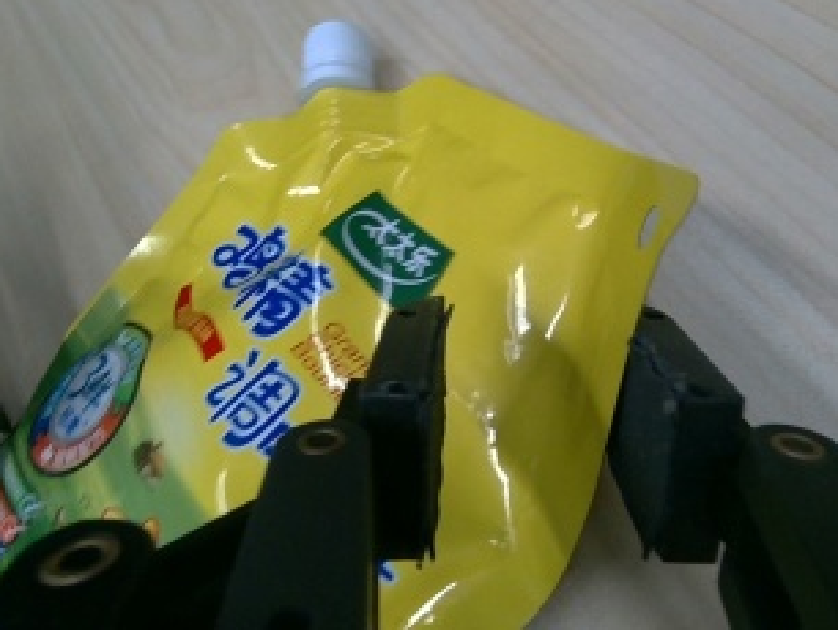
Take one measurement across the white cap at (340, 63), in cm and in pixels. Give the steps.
Physical size ≈ 1.9 cm
Opposite edges: (302, 63), (371, 63)
Size in the image = 371 - 302 = 69 px
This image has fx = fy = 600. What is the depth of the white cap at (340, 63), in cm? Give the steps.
Depth = focal length × physical size / size in the image = 600 × 1.9 / 69 = 16.5 cm
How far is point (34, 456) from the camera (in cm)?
15.1
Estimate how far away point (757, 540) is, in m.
0.062
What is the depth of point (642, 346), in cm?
8.4
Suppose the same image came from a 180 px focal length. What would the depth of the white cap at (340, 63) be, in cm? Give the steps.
Depth = focal length × physical size / size in the image = 180 × 1.9 / 69 = 5.0 cm
